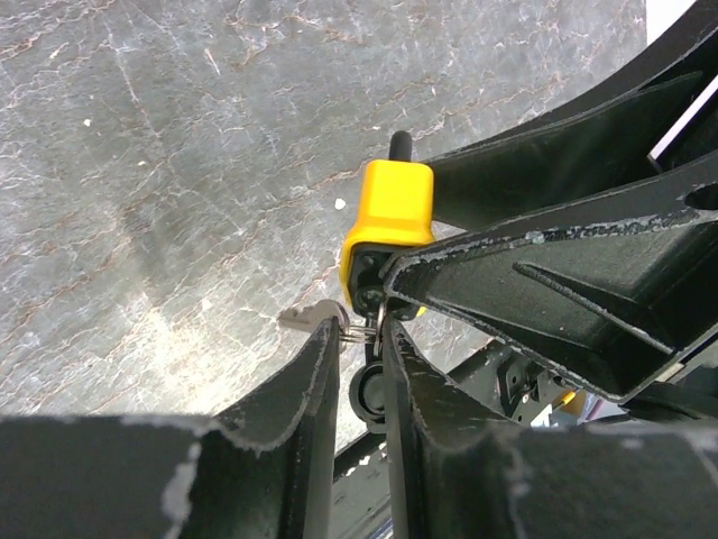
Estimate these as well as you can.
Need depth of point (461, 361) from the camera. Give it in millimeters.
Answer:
Maybe 380 millimeters.
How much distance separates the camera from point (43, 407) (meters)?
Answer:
Roughly 0.205 meters.
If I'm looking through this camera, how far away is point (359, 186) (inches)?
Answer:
Roughly 11.8 inches.
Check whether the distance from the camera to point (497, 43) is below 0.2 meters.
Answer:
nope
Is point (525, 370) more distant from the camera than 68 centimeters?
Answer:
nope
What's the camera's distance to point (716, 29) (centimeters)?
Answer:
About 13.9 centimeters from the camera.
